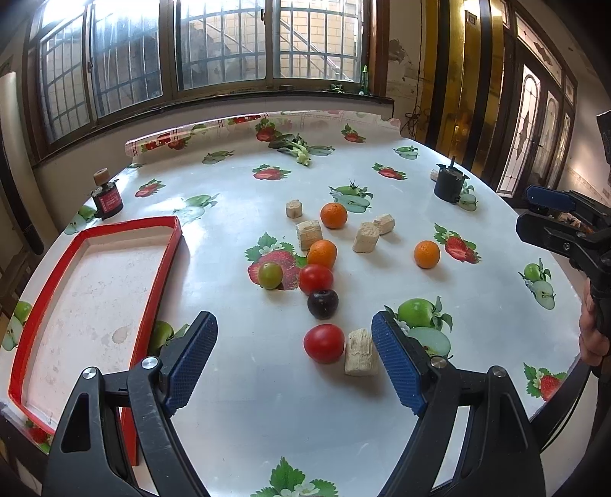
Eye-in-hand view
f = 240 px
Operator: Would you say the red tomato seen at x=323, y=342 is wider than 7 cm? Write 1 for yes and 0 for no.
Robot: 0
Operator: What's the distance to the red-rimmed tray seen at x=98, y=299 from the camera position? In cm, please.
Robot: 21.1 cm
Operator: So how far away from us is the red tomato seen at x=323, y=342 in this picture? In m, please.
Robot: 0.166 m
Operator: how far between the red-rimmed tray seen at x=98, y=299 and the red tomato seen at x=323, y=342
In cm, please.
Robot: 26.6 cm
